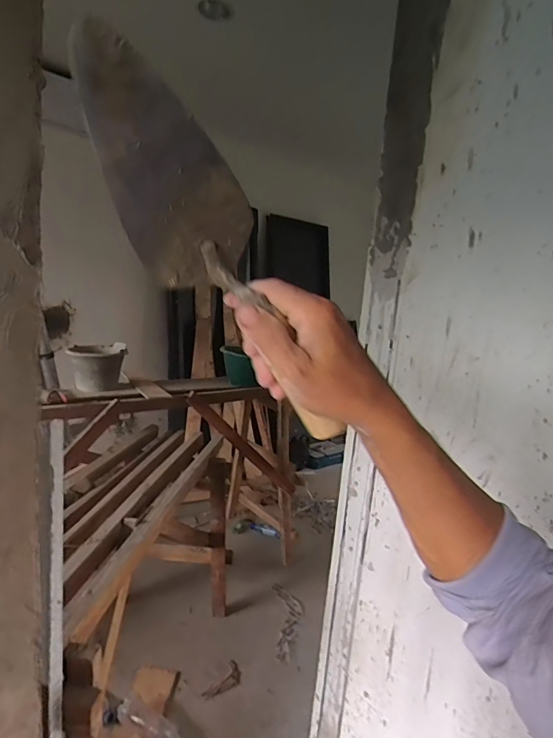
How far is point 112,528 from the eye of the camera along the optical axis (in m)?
1.108

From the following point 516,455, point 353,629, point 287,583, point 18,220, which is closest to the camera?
point 18,220

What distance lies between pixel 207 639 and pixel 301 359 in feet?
6.579

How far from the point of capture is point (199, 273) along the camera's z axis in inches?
12.62

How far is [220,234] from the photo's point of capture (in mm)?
318

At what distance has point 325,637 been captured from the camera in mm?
1249

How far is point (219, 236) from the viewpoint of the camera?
0.318 meters

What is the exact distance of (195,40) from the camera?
66.06 inches

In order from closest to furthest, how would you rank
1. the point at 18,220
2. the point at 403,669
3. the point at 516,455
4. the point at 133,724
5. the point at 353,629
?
the point at 18,220, the point at 516,455, the point at 403,669, the point at 353,629, the point at 133,724

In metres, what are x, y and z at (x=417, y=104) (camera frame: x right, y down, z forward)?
(0.280, -0.524, 0.856)

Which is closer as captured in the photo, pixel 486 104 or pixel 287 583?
pixel 486 104

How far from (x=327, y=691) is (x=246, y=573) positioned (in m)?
1.222

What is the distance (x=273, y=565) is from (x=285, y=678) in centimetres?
68.9

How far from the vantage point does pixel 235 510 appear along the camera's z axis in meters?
2.682

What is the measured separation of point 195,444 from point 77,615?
0.968 meters

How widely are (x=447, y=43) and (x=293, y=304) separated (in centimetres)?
78.1

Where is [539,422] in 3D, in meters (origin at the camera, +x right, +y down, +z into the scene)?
(0.484, 0.098, 0.795)

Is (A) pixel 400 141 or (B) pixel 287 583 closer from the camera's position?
(A) pixel 400 141

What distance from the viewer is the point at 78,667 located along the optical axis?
0.753 m

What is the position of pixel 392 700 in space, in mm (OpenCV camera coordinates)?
(284, 809, 1054)

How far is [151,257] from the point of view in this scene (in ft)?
0.973

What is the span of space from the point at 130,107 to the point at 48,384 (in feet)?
6.509

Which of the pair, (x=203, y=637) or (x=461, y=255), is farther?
(x=203, y=637)
